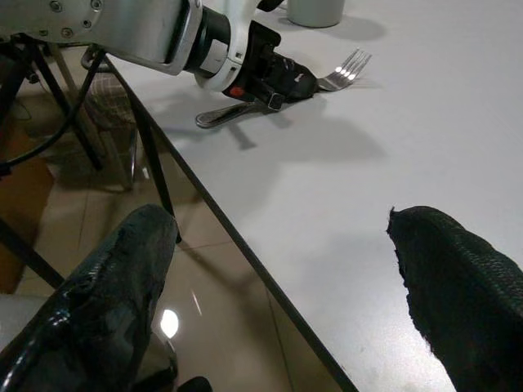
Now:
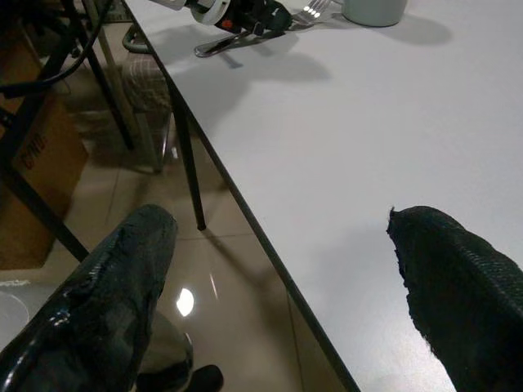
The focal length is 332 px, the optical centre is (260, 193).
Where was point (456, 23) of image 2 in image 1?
[391, 21]
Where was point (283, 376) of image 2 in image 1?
[272, 377]
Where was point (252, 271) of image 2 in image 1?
[232, 277]
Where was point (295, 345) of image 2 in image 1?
[280, 346]
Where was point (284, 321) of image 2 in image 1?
[268, 323]
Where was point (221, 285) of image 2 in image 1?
[202, 295]
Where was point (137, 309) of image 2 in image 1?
on the gripper
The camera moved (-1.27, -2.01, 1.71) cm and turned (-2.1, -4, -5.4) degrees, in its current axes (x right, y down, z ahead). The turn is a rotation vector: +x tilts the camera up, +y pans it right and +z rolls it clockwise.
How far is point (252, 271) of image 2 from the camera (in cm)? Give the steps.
In image 1: (232, 277)
Lens distortion: small
Corrected for the turn = (232, 277) rotated by (2.1, 4, 5.4) degrees = (248, 262)
Disparity in y = 262 - 271 = -9 px, too small to triangulate
Estimated depth ≈ 89.8 cm
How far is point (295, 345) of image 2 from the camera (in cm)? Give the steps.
In image 1: (280, 346)
Lens distortion: small
Corrected for the turn = (280, 346) rotated by (2.1, 4, 5.4) degrees = (289, 334)
Disparity in y = 334 - 345 = -11 px
Pixels from centre = 334 - 193 = 141 px
Depth = (focal length · move down - pixels from centre · move ahead) / disparity = (332 · (-2.01) - 141 · 1.71) / (-11) = (-667.32 - 241.11) / (-11) = -908.43 / (-11) = 82.6 cm
